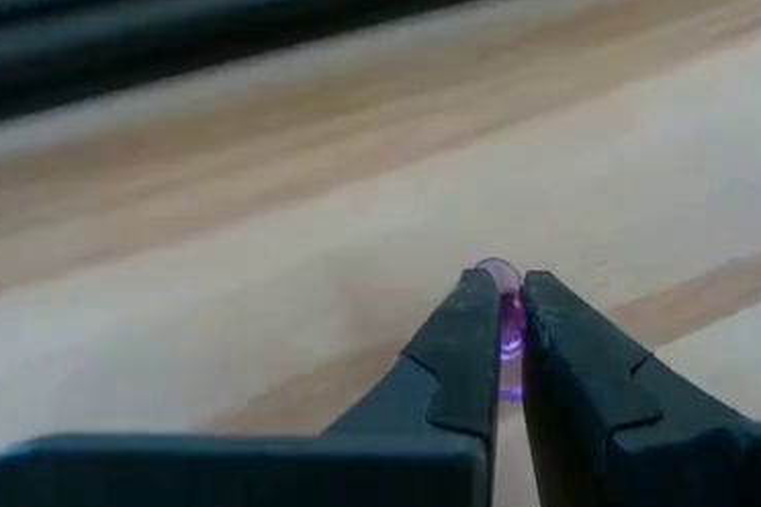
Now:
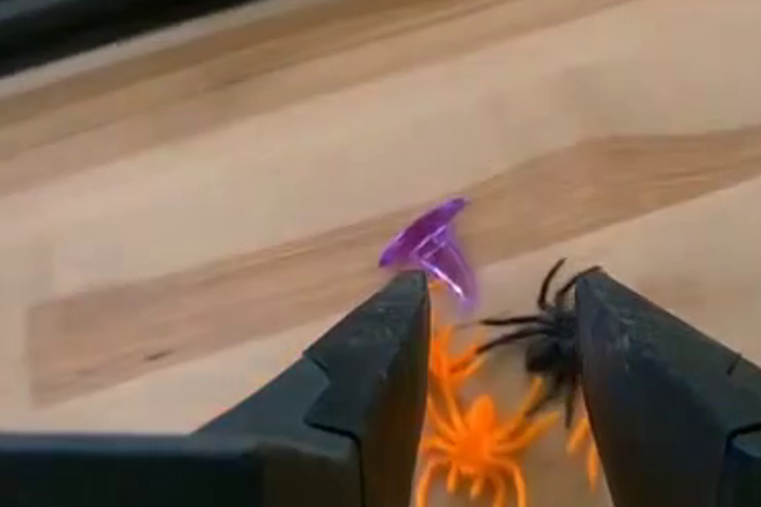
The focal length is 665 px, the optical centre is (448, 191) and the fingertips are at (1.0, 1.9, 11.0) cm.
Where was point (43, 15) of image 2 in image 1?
out of view
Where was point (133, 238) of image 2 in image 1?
out of view
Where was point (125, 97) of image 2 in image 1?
out of view
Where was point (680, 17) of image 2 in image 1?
[466, 183]
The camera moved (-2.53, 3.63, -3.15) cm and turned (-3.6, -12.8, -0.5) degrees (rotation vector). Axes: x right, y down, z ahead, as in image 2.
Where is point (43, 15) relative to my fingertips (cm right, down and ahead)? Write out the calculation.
Same point in image 1: out of view, so can't triangulate
Estimated depth ≈ 17.3 cm
Right of the camera = (x - centre x) · depth / focal length = (43 - 448) · 17.3 / 665 = -10.5 cm
Down from the camera = (y - centre y) · depth / focal length = (15 - 191) · 17.3 / 665 = -4.6 cm
Offset = (right, down, depth) - fingertips = (-10.5, -4.6, 17.3) - (1.0, 1.9, 11.0) = (-11.5, -6.5, 6.3) cm
Is that point where the fingertips would close? no
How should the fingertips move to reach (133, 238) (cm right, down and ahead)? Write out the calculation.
Same point in image 1: out of view, so can't triangulate
Estimated depth ≈ 16.3 cm
Right of the camera = (x - centre x) · depth / focal length = (133 - 448) · 16.3 / 665 = -7.7 cm
Down from the camera = (y - centre y) · depth / focal length = (238 - 191) · 16.3 / 665 = 1.2 cm
Offset = (right, down, depth) - fingertips = (-7.7, 1.2, 16.3) - (1.0, 1.9, 11.0) = (-8.7, -0.7, 5.3) cm
Is that point where the fingertips would close? no
